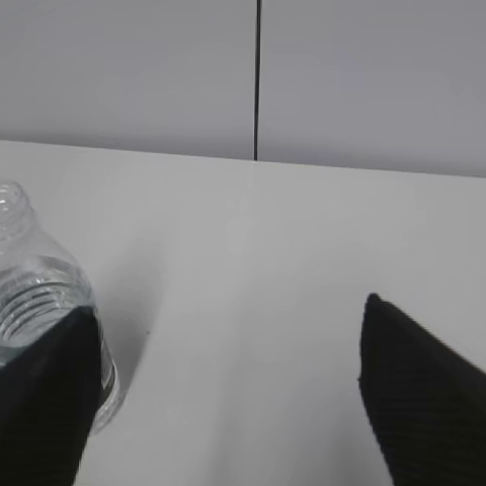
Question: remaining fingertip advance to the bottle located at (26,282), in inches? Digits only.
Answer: 4.4

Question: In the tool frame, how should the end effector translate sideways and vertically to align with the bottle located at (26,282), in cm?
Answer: 9.6 left; 5.2 down

